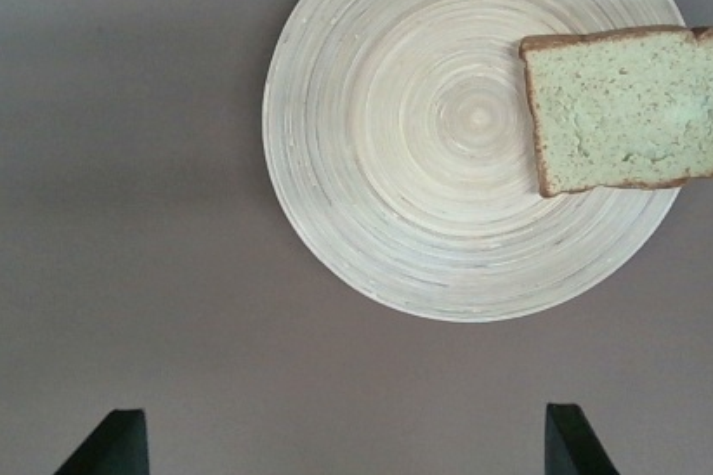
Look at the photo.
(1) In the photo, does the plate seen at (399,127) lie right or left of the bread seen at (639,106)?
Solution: Left
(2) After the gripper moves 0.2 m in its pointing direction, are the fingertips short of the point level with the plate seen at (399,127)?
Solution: Yes
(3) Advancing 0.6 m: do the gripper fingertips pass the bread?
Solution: Yes
